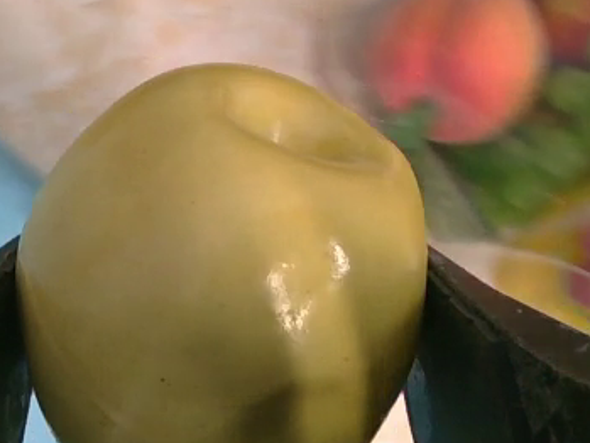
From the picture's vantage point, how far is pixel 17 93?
0.26 m

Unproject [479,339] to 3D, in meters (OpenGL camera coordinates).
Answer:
(0.026, -0.016, -0.099)

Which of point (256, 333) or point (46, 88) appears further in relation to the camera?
point (46, 88)

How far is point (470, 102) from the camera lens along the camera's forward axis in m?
0.28

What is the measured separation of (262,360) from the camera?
3.61 inches

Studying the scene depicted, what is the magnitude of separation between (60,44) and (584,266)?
225 millimetres

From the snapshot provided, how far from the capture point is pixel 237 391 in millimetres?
92

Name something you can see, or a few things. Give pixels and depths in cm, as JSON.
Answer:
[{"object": "yellow pear-like fruit", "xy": [225, 286], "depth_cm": 9.0}]

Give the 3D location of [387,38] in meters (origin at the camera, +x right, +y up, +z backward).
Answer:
(0.043, 0.085, -0.306)

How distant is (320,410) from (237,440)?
12 millimetres

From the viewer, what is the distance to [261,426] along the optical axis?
94 mm

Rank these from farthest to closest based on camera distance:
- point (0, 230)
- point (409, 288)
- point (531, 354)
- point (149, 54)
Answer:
point (149, 54) > point (0, 230) > point (409, 288) > point (531, 354)

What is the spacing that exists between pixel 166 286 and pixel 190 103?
3.0 centimetres

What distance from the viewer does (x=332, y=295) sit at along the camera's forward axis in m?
0.10

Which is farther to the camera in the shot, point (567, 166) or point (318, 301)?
point (567, 166)

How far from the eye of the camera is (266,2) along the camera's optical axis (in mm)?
309

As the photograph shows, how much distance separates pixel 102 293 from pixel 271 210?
0.087 ft

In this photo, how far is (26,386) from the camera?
0.12m
